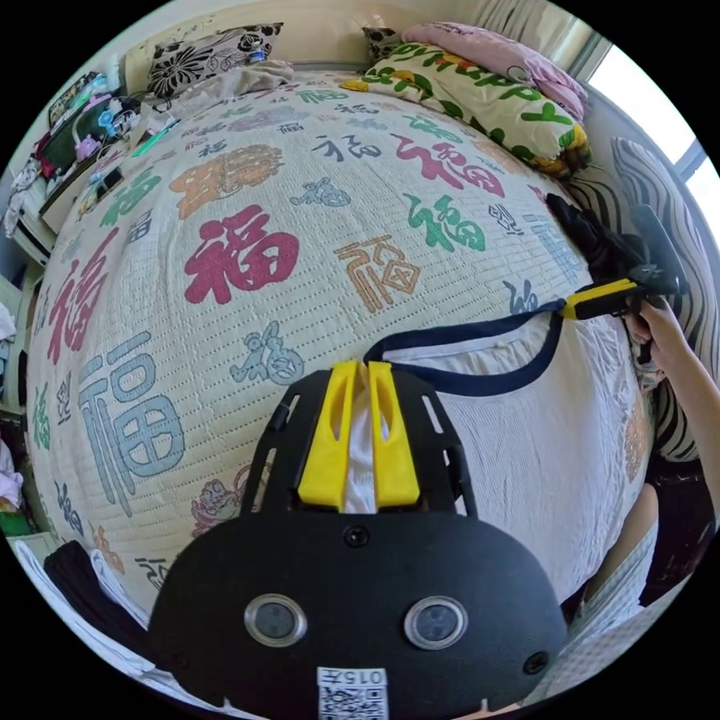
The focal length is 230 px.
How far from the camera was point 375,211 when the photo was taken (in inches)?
11.19

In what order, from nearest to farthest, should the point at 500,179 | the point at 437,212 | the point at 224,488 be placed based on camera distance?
the point at 224,488
the point at 437,212
the point at 500,179

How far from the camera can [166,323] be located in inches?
8.21

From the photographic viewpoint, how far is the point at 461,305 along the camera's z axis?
10.13 inches

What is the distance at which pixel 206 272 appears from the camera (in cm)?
23.1

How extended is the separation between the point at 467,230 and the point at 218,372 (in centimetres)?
39.3

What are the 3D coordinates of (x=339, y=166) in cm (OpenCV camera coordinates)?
(-3.7, -34.0, 31.0)

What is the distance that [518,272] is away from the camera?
11.54 inches

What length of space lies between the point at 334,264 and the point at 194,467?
272 mm

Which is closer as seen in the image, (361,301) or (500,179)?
(361,301)

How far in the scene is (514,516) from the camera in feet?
0.67

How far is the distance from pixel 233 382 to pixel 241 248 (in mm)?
171

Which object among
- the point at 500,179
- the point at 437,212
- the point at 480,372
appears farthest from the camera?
the point at 500,179

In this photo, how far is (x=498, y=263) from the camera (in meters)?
0.29

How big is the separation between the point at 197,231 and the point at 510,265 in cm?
48.0

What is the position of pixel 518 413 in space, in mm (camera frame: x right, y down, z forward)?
(196, 66, 233)

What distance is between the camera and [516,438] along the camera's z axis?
0.23 meters

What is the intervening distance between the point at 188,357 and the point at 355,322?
0.19m

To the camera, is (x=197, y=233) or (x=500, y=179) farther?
(x=500, y=179)

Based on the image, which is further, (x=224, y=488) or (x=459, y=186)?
(x=459, y=186)

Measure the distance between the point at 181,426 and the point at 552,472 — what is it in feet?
1.53

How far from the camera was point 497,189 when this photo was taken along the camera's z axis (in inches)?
14.40

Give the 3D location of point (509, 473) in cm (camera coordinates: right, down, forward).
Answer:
(17.8, 13.7, 21.5)
